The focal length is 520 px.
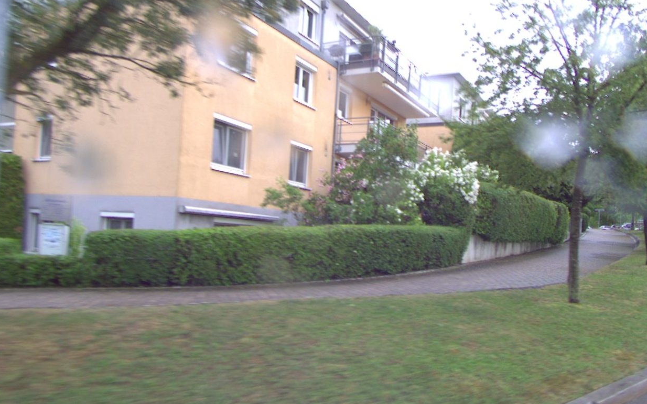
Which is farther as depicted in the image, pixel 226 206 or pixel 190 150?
pixel 226 206

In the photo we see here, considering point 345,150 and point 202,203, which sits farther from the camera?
point 345,150

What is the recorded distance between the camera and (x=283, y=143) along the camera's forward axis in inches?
670

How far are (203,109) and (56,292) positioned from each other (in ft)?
20.4

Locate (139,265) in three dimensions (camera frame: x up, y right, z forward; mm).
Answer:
(-1179, -3502, 9992)

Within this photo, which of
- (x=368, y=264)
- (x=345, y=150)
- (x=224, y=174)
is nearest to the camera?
(x=368, y=264)

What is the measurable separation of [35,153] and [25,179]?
85cm

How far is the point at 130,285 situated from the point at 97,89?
432 cm

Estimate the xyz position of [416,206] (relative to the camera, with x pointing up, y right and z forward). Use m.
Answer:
(-0.13, 2.42, 13.58)

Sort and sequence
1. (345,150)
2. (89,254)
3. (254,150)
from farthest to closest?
(345,150)
(254,150)
(89,254)

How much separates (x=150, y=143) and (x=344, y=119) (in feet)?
28.6

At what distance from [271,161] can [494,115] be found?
914 cm

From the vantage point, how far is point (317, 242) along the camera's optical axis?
35.5ft

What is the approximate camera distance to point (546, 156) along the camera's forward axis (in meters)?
8.06

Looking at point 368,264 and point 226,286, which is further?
point 368,264

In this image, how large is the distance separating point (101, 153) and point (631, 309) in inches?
519

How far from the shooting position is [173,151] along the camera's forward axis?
13.3m

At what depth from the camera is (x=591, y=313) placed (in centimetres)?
683

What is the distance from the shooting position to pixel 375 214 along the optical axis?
46.3 feet

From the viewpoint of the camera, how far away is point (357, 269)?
37.6ft

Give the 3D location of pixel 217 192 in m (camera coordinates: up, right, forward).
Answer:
(0.24, -2.89, 14.33)

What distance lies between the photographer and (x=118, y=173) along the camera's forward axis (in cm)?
1428

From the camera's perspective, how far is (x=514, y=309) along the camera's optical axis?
22.4ft
